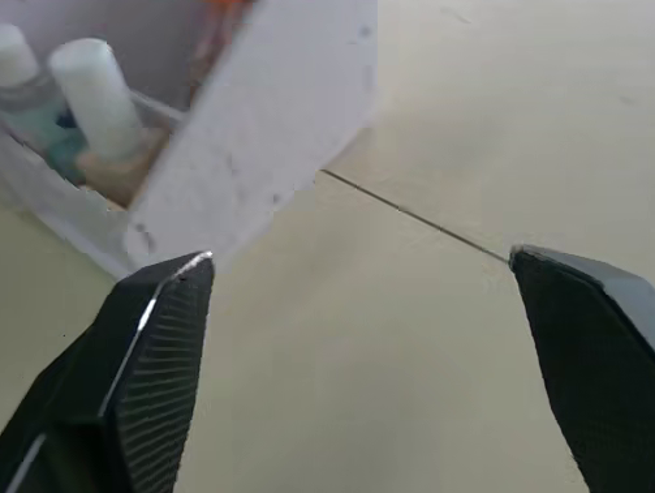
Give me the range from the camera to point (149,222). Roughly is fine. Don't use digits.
two hundred ten millimetres
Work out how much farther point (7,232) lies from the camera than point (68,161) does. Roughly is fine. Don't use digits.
forty-five millimetres
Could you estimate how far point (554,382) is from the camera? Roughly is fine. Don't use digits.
eighty-eight millimetres
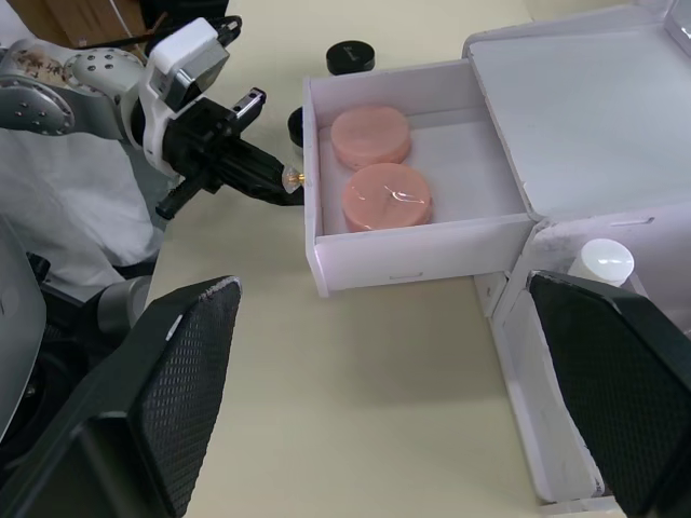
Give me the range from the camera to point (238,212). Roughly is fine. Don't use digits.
three hundred sixty-eight millimetres
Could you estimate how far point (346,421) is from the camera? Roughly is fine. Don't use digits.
two hundred sixty-five millimetres
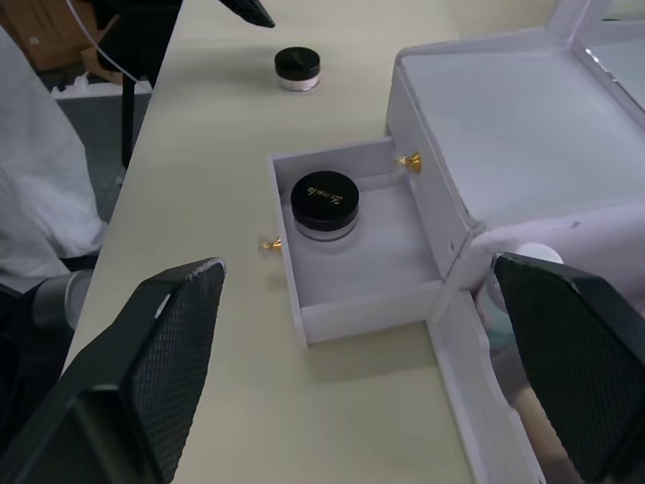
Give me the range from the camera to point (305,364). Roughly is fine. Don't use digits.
two hundred seventy millimetres
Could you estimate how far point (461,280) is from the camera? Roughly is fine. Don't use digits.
two hundred twenty-seven millimetres
